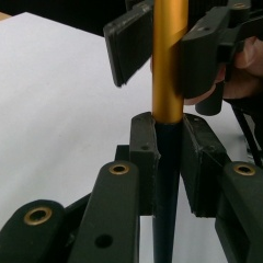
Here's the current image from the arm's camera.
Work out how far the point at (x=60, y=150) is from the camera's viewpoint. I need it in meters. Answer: 0.266
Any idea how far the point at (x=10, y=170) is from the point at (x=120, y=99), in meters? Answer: 0.184
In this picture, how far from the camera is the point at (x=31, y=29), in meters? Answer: 0.476
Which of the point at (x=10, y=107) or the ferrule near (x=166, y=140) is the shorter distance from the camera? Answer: ferrule near (x=166, y=140)
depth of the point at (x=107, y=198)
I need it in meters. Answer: 0.061
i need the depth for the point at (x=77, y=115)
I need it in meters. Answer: 0.315
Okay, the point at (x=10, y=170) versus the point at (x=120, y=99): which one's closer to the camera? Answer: point at (x=10, y=170)
